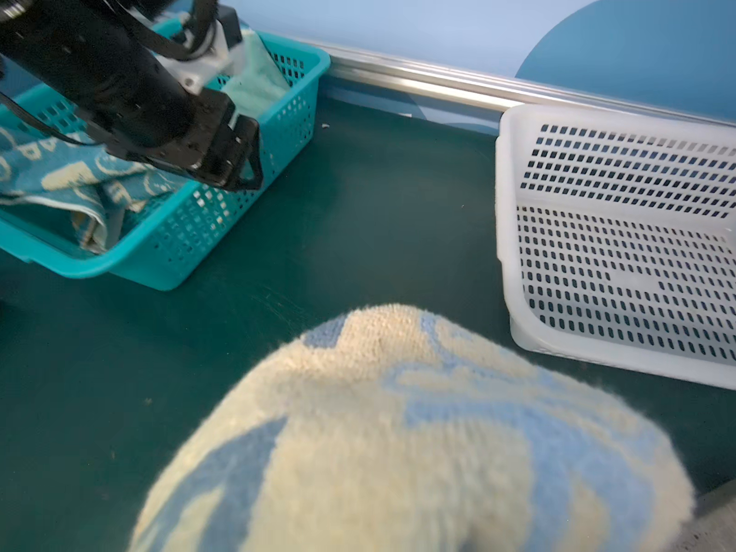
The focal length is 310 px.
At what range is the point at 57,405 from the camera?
0.30 meters

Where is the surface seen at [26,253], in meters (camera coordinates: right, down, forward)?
(-0.269, -0.017, 0.266)

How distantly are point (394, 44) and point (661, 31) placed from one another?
12.32 inches

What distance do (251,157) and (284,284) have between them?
126 mm

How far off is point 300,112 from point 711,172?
18.86 inches

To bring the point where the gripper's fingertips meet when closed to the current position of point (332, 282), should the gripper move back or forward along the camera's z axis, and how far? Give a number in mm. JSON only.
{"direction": "forward", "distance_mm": 246}

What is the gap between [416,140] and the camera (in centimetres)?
45.1

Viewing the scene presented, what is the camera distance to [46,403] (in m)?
0.30

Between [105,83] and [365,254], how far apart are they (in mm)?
244

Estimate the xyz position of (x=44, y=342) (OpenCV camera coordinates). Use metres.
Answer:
(-0.311, 0.059, 0.329)

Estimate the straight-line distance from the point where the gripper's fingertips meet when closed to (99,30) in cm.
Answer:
24.1

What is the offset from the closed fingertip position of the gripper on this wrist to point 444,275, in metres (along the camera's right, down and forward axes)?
(0.080, -0.045, 0.242)

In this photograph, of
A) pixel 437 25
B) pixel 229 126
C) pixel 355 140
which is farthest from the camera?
pixel 355 140

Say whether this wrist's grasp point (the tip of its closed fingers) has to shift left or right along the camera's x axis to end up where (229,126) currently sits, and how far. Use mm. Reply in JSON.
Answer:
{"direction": "left", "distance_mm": 118}

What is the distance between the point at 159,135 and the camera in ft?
0.77

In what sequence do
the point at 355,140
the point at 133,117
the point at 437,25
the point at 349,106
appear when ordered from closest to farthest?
the point at 133,117 < the point at 437,25 < the point at 355,140 < the point at 349,106

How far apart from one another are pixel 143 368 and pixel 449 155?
427 millimetres

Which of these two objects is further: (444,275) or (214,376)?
(444,275)

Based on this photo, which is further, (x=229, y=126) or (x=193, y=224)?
(x=193, y=224)

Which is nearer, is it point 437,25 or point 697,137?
point 697,137

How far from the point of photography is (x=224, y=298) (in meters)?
0.34

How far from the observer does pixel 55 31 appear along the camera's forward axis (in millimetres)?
163

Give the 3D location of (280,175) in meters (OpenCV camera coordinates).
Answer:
(-0.118, -0.132, 0.429)

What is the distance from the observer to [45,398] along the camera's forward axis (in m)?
0.30

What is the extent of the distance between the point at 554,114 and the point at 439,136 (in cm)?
17.4

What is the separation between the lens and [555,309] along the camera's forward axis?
1.000 ft

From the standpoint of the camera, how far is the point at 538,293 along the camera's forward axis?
1.032 ft
